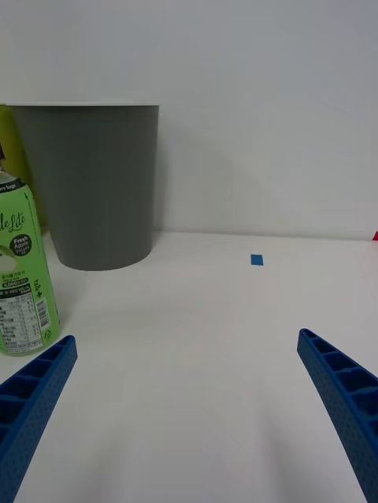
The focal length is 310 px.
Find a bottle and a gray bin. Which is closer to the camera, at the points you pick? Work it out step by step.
Bottle: at (22, 279), depth ≈ 27.2 cm
Gray bin: at (90, 185), depth ≈ 40.0 cm
Depths: 27.2 < 40.0
Closer to the camera: bottle
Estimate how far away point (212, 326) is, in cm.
35.1
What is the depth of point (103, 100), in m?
0.516
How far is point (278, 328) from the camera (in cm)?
35.0
